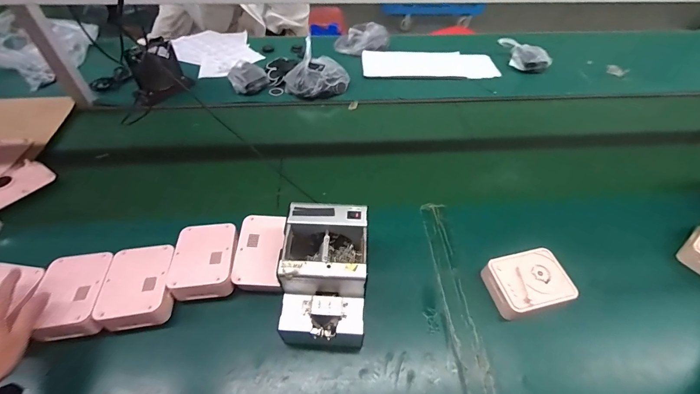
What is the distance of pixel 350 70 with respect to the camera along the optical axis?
105.7 cm

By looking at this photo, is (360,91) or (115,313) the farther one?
(360,91)

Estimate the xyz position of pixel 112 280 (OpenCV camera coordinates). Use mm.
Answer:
(-385, 135, 536)

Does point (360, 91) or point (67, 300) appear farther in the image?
point (360, 91)

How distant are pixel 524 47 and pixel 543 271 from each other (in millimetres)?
852

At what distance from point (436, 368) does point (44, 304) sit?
0.582 metres

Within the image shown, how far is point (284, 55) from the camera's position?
3.679 feet

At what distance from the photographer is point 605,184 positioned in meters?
0.743

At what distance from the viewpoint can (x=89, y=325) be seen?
1.632 ft

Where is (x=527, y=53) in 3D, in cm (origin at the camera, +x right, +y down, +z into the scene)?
(57.6, -46.5, 107.1)

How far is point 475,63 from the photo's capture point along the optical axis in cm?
109.0

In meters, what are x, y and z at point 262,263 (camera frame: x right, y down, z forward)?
(-0.150, 0.113, 0.563)

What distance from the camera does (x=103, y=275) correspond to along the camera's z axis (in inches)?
21.19

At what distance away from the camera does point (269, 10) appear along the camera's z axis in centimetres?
130.3

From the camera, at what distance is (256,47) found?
116.9 cm

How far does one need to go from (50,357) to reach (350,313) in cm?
49.3

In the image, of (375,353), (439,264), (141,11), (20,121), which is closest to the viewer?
(375,353)

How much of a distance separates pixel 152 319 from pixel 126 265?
0.109 metres

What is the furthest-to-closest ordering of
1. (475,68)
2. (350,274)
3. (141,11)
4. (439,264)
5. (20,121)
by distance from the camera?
(141,11), (475,68), (20,121), (439,264), (350,274)

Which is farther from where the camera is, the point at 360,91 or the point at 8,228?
the point at 360,91

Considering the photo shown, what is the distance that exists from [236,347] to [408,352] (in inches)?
11.06

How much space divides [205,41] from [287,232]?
101.6cm

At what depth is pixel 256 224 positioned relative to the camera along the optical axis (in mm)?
596
